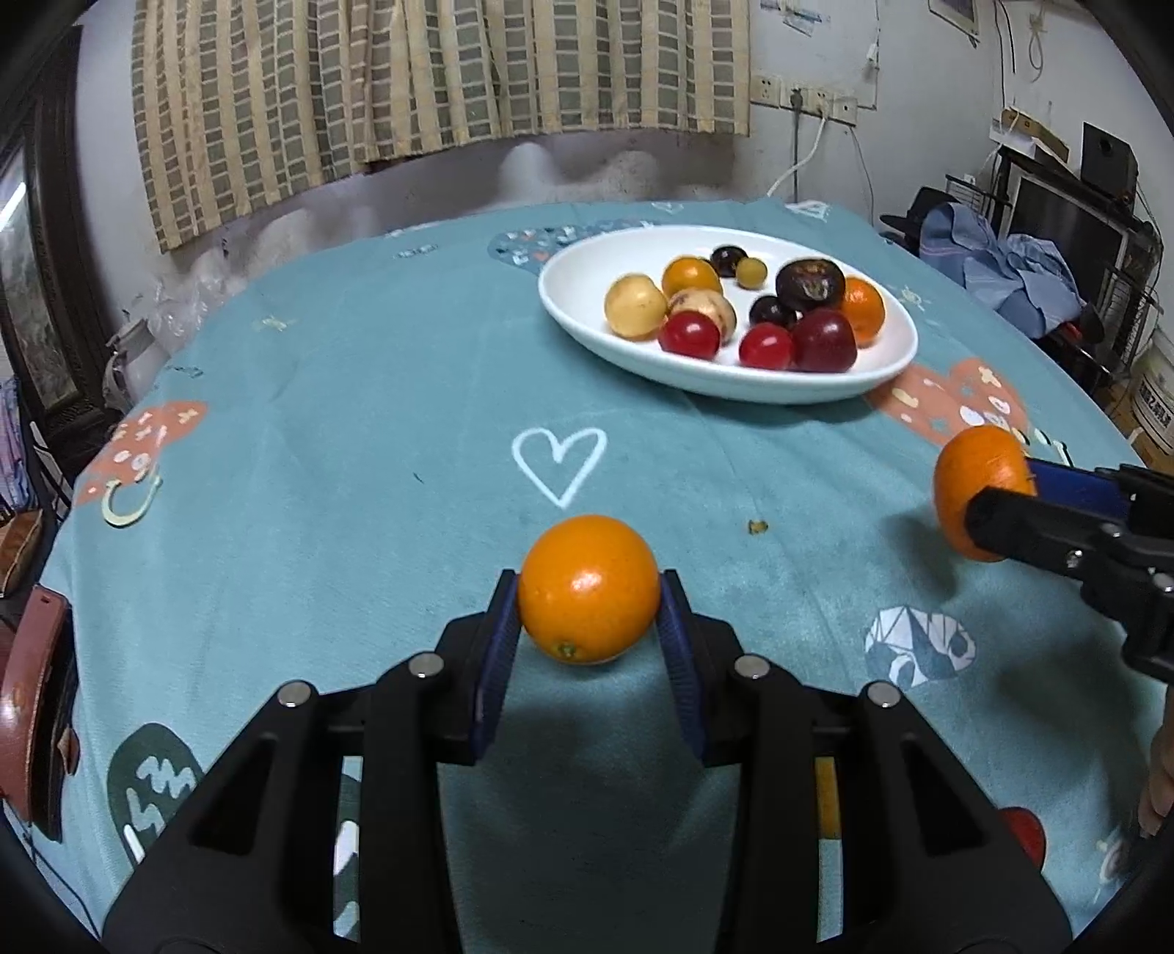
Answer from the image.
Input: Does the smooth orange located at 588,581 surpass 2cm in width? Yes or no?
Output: yes
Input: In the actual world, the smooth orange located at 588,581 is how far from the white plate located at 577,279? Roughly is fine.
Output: 26cm
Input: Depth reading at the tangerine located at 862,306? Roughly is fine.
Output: 23cm
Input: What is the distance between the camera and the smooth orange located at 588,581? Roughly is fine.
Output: 10cm
